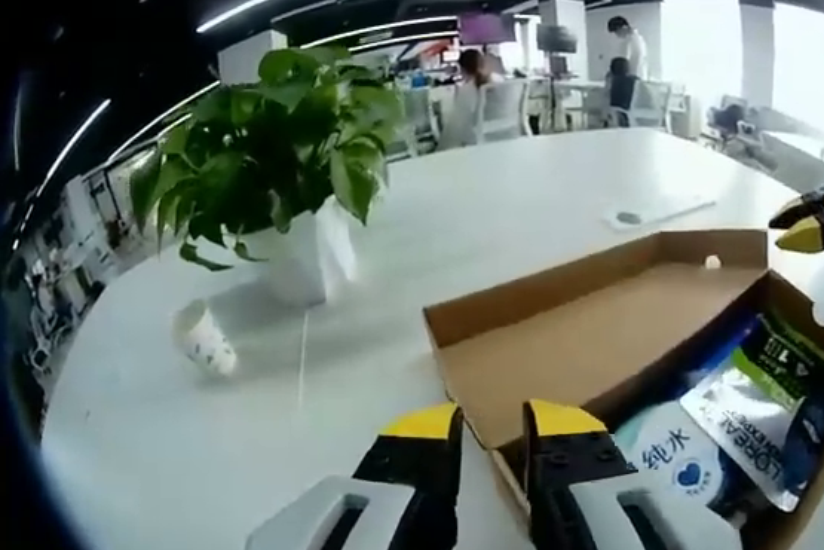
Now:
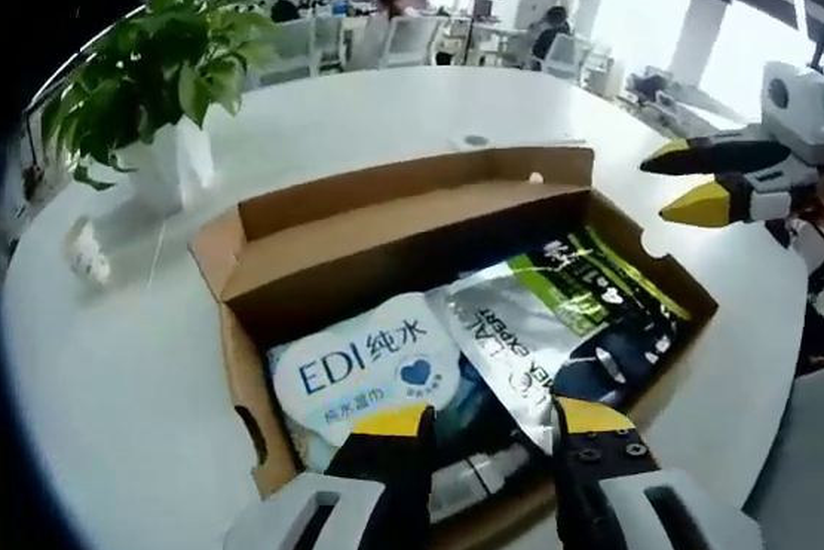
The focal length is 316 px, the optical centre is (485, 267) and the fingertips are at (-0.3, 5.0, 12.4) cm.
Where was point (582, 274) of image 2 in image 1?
[778, 355]
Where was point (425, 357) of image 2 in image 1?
[694, 460]
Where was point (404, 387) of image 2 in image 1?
[682, 489]
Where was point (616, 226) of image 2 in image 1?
[793, 303]
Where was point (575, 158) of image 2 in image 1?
[751, 240]
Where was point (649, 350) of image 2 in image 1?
out of view
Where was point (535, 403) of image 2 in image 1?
[773, 476]
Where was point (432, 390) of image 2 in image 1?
[704, 487]
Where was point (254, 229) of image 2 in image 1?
[445, 336]
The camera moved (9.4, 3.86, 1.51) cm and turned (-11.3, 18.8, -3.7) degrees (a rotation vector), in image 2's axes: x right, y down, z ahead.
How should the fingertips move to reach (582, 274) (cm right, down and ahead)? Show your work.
Same point in image 1: (778, 355)
Lens distortion: too large to triangulate
Depth ~ 22.2 cm
Right of the camera ~ 7.1 cm
Down from the camera ~ 0.5 cm
Offset = (right, down, depth) - fingertips = (7.1, 0.5, 22.2) - (-0.3, 5.0, 12.4) = (7.4, -4.5, 9.8) cm
If I closed now, would that point be between the fingertips? no
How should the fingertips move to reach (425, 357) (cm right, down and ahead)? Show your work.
Same point in image 1: (694, 460)
Lens distortion: too large to triangulate
Depth ~ 15.8 cm
Right of the camera ~ -3.1 cm
Down from the camera ~ 4.7 cm
Offset = (right, down, depth) - fingertips = (-3.1, 4.7, 15.8) - (-0.3, 5.0, 12.4) = (-2.8, -0.3, 3.4) cm
If I closed now, would that point be between the fingertips? no
